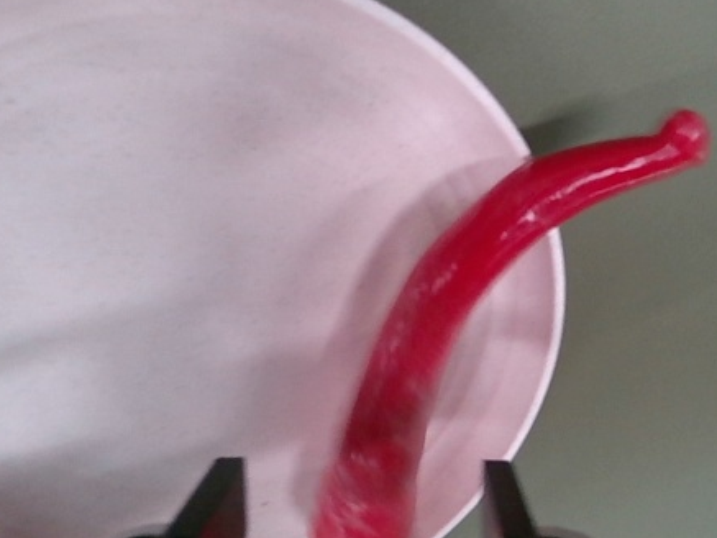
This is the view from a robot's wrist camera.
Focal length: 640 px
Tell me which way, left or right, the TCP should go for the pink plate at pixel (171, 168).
left

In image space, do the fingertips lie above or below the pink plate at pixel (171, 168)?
below

